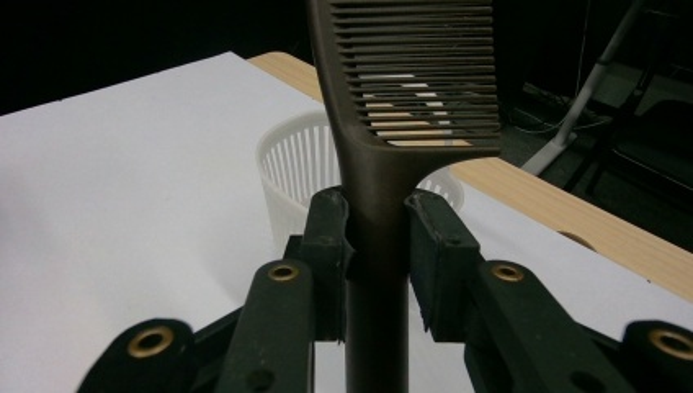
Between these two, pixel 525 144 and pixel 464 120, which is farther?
pixel 525 144

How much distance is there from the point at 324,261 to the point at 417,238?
2.6 cm

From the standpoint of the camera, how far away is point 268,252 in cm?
29.2

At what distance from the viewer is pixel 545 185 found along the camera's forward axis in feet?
1.319

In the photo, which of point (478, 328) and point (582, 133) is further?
point (582, 133)

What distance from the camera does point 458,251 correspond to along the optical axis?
0.071m

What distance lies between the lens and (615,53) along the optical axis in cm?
119.7

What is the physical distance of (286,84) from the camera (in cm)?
49.9

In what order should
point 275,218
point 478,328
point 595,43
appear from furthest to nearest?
point 595,43 → point 275,218 → point 478,328

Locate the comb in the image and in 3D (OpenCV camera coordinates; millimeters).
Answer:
[409, 74], at (17, -33, 95)

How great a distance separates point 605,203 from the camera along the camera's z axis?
51.10 inches

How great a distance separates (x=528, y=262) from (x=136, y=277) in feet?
1.028

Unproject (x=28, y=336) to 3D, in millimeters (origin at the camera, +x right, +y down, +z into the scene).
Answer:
(-210, 93, 234)

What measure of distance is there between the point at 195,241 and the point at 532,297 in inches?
11.19

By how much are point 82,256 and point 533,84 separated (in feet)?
6.454

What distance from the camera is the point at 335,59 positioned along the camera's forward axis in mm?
95

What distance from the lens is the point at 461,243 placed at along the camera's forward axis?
0.073 m

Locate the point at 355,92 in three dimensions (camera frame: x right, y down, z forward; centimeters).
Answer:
(0.3, -2.8, 9.6)
